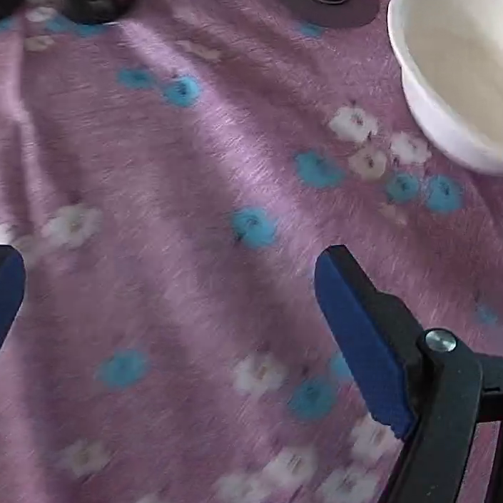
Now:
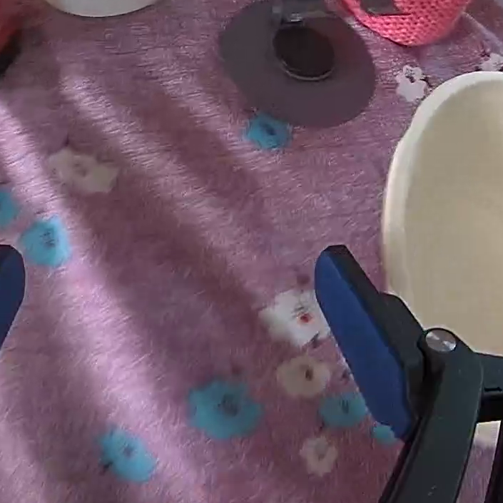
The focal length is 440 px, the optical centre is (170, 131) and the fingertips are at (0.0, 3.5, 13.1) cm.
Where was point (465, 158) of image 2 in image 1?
[444, 29]
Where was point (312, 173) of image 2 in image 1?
[346, 48]
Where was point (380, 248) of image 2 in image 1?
[400, 87]
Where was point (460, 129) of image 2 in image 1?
[433, 7]
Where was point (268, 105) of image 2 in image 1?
[310, 18]
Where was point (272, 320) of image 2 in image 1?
[338, 127]
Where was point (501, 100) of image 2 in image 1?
out of view
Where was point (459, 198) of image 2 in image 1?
[447, 54]
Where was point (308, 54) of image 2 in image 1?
out of view
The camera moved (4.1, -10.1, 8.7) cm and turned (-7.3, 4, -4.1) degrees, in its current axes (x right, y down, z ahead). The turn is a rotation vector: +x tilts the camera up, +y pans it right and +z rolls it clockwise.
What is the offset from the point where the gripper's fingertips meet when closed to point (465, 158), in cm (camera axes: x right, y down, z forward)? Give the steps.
Match in image 1: (444, 29)
Lens distortion: too large to triangulate
Depth: about 16.4 cm
Right of the camera: about 13.2 cm
Down from the camera: about 1.2 cm
Offset = (right, down, depth) - fingertips = (13.2, 1.2, 16.4) - (0.0, 3.5, 13.1) = (13.2, -2.3, 3.3) cm
Would the fingertips close on that exact spot? no
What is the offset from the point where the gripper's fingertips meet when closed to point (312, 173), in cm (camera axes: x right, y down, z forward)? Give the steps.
Match in image 1: (346, 48)
Lens distortion: noticeable, but triangulation still works here
Without the rotation = (346, 48) rotated by (7.3, -4, 4.1) degrees = (323, 3)
Shift in y = 3 - 173 = -170 px
Pixels from centre = 3 - 131 = -128 px
Depth = (focal length * move down - pixels from centre * move ahead) / shift = (440 * (-10.1) - (-128) * 8.7) / (-170) = (-4444 - (-1113.6)) / (-170) = -3330.4 / (-170) = 19.6 cm
Right of the camera: about 6.6 cm
Down from the camera: about 2.0 cm
Offset = (right, down, depth) - fingertips = (6.6, 2.0, 19.6) - (0.0, 3.5, 13.1) = (6.6, -1.5, 6.5) cm
Would the fingertips close on that exact spot? no
